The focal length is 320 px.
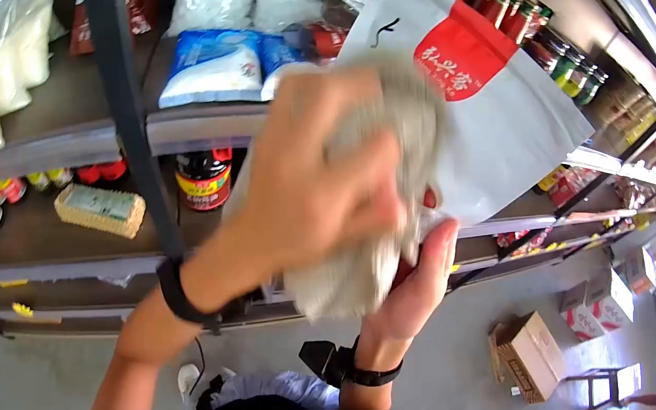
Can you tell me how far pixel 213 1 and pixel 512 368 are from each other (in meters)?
1.98

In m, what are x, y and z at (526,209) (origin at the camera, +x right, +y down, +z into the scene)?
(0.727, 0.000, 1.015)

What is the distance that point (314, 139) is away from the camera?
0.14 meters

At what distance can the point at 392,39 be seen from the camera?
173mm

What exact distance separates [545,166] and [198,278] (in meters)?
0.23

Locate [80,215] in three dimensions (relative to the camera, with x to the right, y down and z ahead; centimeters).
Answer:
(-50.7, 0.7, 51.5)

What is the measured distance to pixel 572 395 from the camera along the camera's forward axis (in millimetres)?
1425

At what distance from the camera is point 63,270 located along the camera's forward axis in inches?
28.57

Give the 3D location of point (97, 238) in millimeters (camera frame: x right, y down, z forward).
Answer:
(-591, 72, 665)

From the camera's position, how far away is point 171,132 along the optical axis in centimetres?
33.1

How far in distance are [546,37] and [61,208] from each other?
1174 mm

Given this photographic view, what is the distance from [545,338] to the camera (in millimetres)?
1456

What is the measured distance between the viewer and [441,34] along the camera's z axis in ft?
0.50

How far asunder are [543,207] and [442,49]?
3.739ft

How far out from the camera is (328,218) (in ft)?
0.49

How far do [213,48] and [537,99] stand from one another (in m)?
0.37

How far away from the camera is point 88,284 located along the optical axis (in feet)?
2.73
